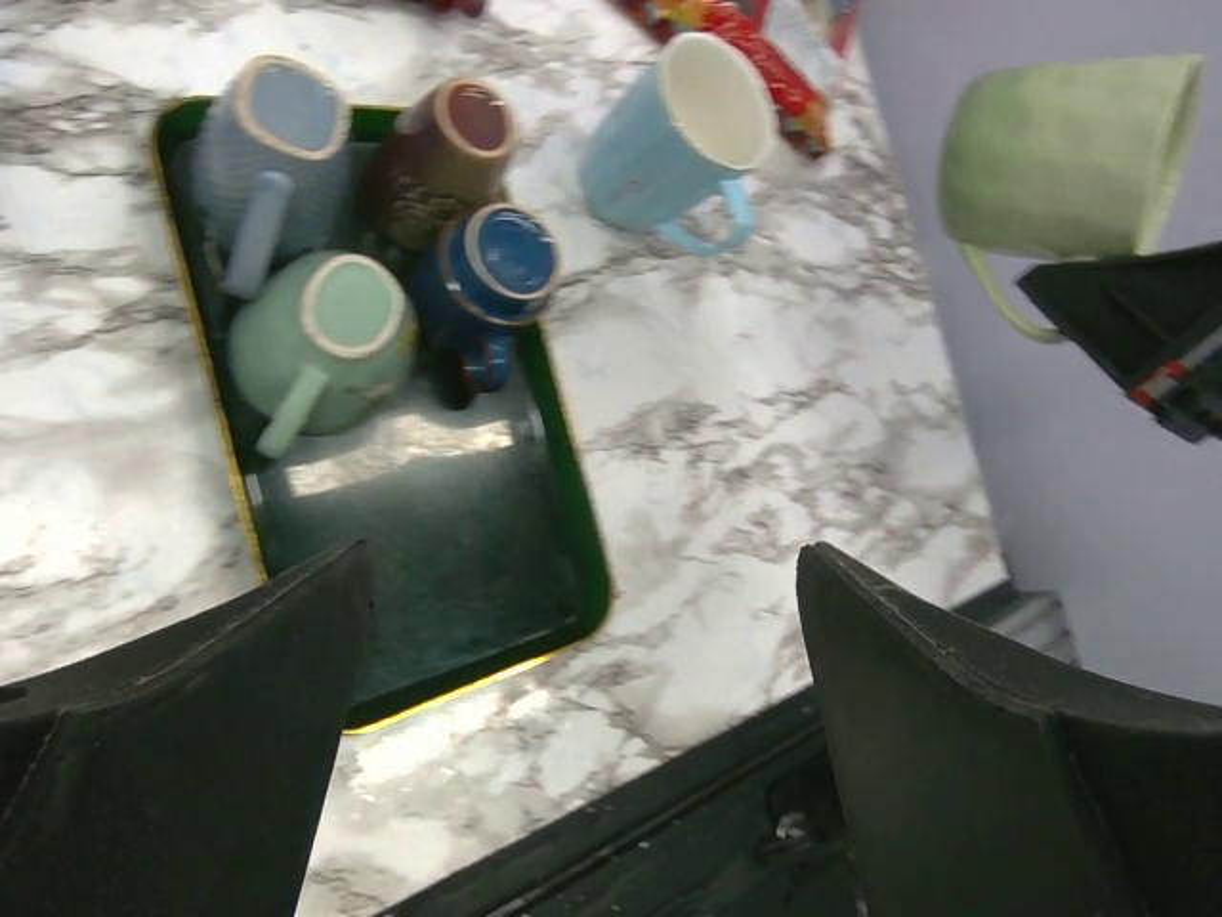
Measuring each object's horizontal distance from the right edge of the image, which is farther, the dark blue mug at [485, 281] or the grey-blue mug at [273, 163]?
the grey-blue mug
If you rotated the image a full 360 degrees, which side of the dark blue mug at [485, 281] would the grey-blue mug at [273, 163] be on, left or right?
left
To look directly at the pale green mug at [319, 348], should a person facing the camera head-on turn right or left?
right
